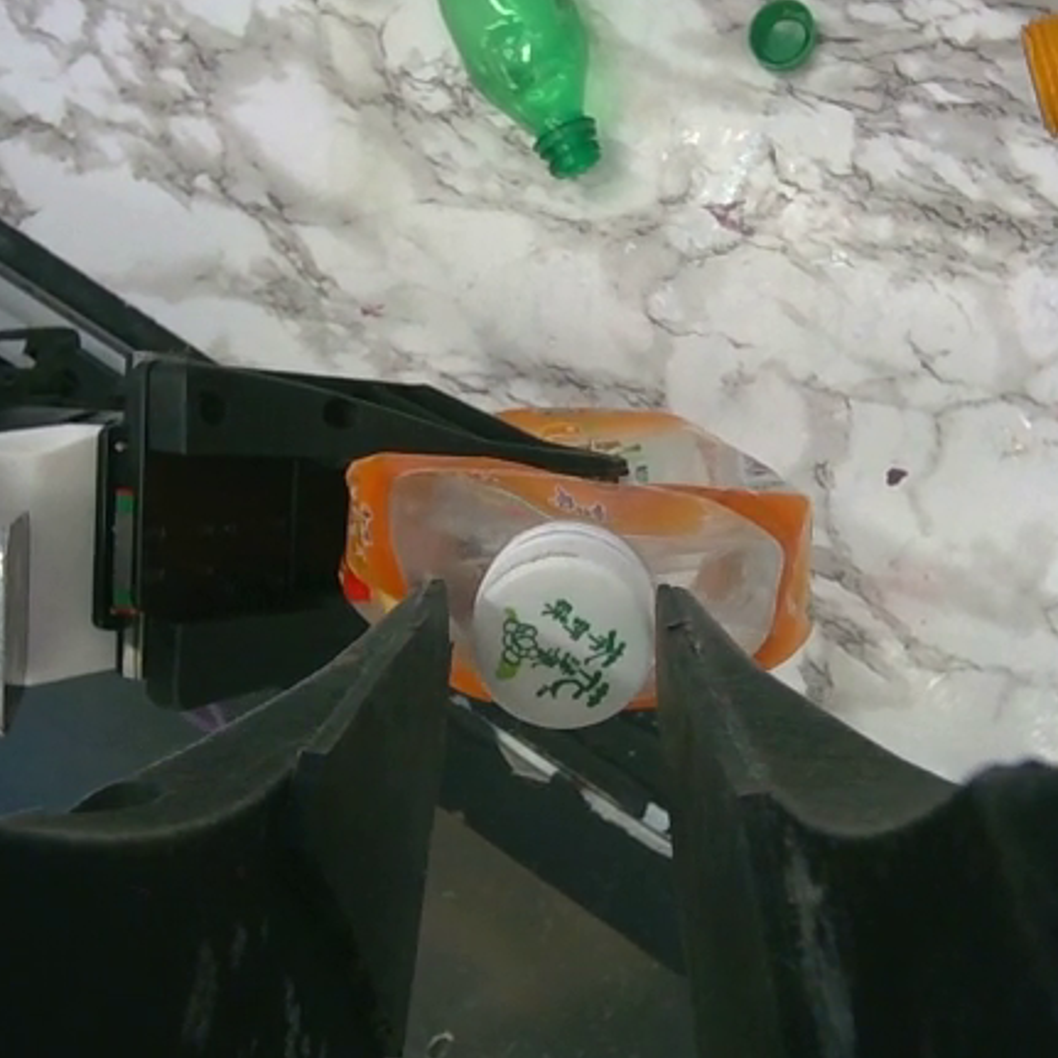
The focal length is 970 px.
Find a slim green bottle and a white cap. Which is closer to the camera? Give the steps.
Slim green bottle: at (511, 15), depth ~ 43.9 cm
White cap: at (565, 600), depth ~ 14.8 cm
Depths: 14.8 < 43.9
Closer: white cap
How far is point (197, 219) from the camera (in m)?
0.57
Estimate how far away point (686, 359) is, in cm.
48.1
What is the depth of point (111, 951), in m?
0.05
